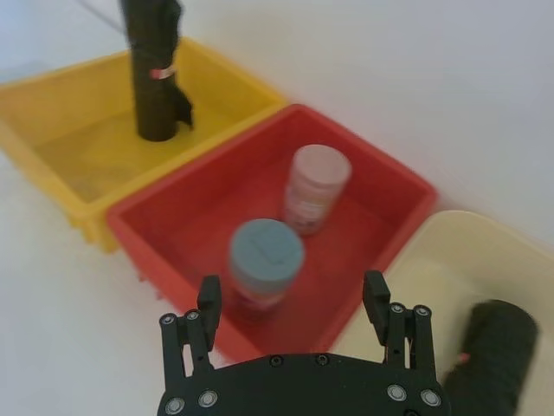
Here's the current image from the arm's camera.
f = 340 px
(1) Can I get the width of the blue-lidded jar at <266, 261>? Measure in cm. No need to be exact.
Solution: 5 cm
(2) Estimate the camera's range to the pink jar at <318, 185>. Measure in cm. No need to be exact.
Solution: 28 cm
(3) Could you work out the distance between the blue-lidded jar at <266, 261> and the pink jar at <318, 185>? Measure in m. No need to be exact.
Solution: 0.09 m
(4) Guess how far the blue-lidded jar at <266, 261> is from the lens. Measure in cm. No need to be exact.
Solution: 22 cm
